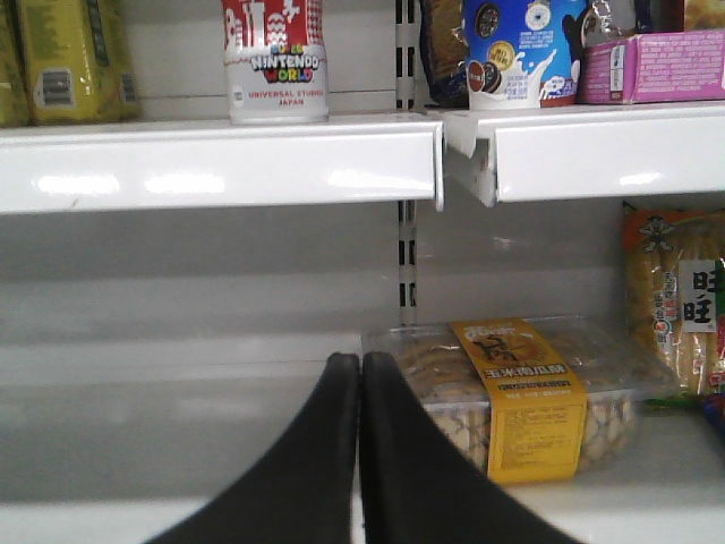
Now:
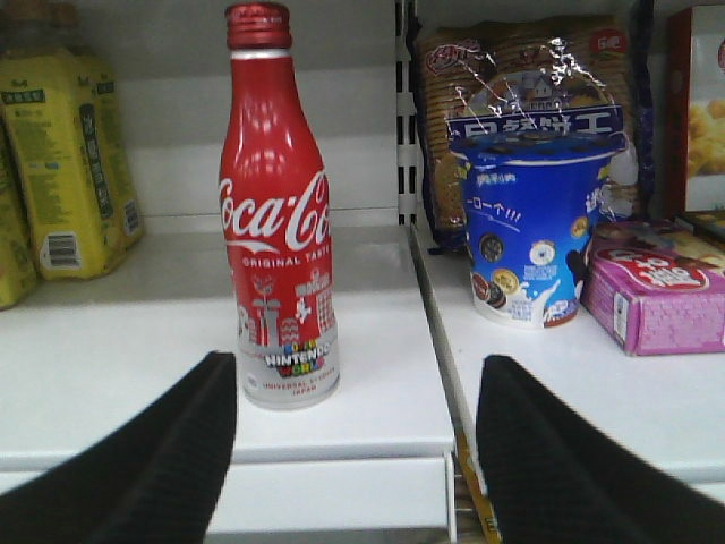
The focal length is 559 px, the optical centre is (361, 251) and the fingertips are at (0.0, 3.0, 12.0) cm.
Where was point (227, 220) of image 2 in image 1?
out of view
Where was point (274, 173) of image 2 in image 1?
out of view
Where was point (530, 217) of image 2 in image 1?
out of view
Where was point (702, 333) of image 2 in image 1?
[701, 74]
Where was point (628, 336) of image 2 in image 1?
[624, 82]
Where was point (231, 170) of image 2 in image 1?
out of view
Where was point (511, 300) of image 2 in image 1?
[506, 77]
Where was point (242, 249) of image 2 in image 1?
out of view
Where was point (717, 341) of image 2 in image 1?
[716, 84]
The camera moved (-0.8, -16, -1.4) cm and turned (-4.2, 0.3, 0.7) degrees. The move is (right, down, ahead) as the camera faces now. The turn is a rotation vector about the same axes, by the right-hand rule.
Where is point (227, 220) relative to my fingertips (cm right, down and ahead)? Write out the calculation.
Match in image 1: out of view, so can't triangulate
Estimated depth ≈ 25.8 cm
Right of the camera = (x - centre x) × depth / focal length = (227 - 361) × 25.8 / 559 = -6.2 cm
Down from the camera = (y - centre y) × depth / focal length = (220 - 251) × 25.8 / 559 = -1.4 cm
From the fingertips = (right, down, depth) - fingertips = (-6.2, -1.4, 25.8) - (0.0, 3.0, 12.0) = (-6.2, -4.4, 13.8) cm
Between the fingers? no
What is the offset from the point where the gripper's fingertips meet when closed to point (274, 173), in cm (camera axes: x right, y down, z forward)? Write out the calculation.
Match in image 1: out of view, so can't triangulate
Estimated depth ≈ 24.5 cm
Right of the camera = (x - centre x) × depth / focal length = (274 - 361) × 24.5 / 559 = -3.8 cm
Down from the camera = (y - centre y) × depth / focal length = (173 - 251) × 24.5 / 559 = -3.4 cm
From the fingertips = (right, down, depth) - fingertips = (-3.8, -3.4, 24.5) - (0.0, 3.0, 12.0) = (-3.8, -6.4, 12.5) cm
Between the fingers? no
